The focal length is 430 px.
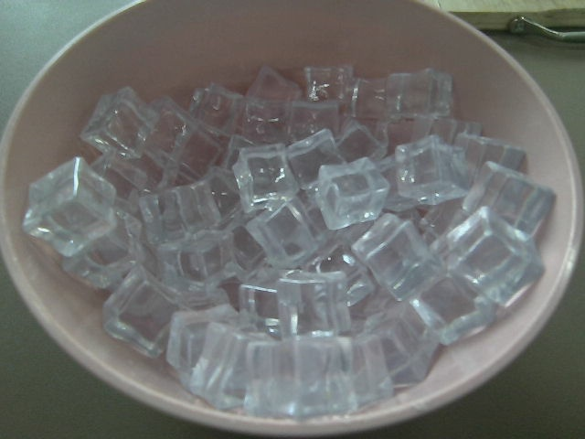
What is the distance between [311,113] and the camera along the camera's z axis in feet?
0.746

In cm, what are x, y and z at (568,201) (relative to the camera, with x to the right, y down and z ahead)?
(10.2, -0.8, 15.7)

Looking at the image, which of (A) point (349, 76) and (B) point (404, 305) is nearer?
(B) point (404, 305)

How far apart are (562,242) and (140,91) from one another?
0.642ft

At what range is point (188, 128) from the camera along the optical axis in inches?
8.54

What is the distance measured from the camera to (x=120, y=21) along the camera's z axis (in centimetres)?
19.3

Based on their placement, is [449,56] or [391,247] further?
[449,56]

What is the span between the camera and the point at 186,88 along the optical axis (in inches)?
8.90

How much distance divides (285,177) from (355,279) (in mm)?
57

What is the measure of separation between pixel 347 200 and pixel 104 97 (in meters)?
0.121

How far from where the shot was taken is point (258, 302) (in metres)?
0.176

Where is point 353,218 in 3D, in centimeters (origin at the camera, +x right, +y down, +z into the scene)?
(2.7, -0.2, 18.8)

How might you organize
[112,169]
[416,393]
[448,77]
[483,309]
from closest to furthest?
[416,393] < [483,309] < [112,169] < [448,77]

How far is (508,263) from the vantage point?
0.151 metres

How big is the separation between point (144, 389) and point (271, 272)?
88 millimetres

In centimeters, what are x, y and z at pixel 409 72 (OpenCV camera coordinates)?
(6.0, -7.7, 21.8)

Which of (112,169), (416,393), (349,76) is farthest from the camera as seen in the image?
(349,76)

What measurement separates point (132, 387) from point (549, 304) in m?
0.127

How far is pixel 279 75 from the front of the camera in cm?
23.4

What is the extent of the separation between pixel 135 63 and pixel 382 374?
0.581ft

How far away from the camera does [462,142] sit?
0.631 ft

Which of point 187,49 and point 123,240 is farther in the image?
point 187,49

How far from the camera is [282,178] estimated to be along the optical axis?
0.199m
